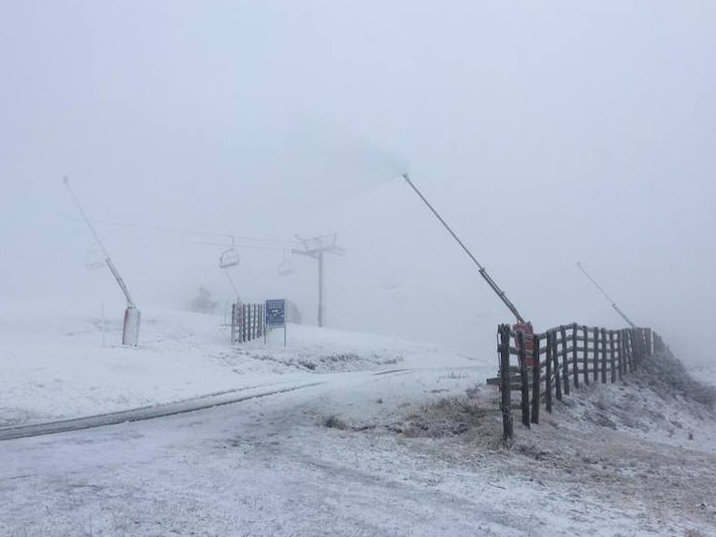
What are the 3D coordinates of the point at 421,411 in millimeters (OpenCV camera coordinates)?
(1274, 2885, 12196)

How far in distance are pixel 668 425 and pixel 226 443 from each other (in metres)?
12.1

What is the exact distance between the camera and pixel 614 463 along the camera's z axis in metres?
8.90

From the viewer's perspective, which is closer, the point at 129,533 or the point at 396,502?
the point at 129,533

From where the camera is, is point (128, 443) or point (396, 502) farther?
point (128, 443)

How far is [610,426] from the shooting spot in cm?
1383

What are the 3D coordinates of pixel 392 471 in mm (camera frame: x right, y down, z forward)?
(438, 2608, 7738)

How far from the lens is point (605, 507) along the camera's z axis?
659 cm

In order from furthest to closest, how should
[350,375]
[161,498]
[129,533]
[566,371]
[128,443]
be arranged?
[350,375], [566,371], [128,443], [161,498], [129,533]

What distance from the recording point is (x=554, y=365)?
14.0m

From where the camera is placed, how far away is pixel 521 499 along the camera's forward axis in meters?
6.70

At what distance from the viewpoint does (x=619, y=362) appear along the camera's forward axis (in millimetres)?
20042

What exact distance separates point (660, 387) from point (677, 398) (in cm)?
88

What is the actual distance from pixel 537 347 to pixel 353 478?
5.87 metres

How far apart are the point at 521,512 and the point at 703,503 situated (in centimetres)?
254

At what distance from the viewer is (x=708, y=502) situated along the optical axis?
23.4 ft

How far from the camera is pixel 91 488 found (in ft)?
20.5

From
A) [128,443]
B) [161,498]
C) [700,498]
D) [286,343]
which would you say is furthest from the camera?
[286,343]

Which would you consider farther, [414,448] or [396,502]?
[414,448]

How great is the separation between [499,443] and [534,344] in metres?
2.86

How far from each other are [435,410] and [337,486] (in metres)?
5.56

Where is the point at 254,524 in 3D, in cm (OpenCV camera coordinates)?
(-90, 224, 527)

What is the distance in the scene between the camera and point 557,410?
1334cm
